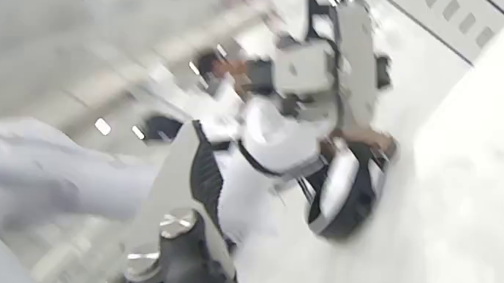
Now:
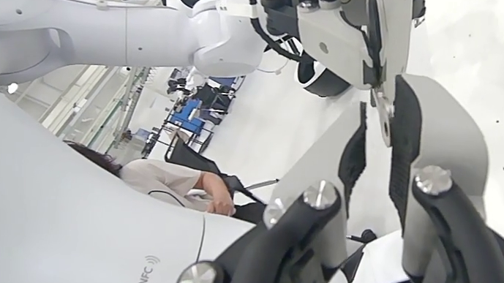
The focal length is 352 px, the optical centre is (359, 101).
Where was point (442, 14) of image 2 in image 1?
[430, 163]
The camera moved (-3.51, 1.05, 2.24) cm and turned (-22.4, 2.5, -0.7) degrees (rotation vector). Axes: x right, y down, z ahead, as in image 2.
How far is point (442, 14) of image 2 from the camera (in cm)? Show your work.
Same point in image 1: (430, 163)
Lens distortion: small
With the camera's turn undone = (430, 163) rotated by (22.4, -2.5, 0.7) degrees = (415, 24)
Parallax in x = 415 - 442 = -27 px
Pixels from centre = 415 - 359 = 56 px
Depth = (focal length * move right - pixels from centre * move ahead) / parallax = (352 * (-3.51) - 56 * 2.24) / (-27) = (-1235.52 - 125.44) / (-27) = -1360.96 / (-27) = 50.4 cm
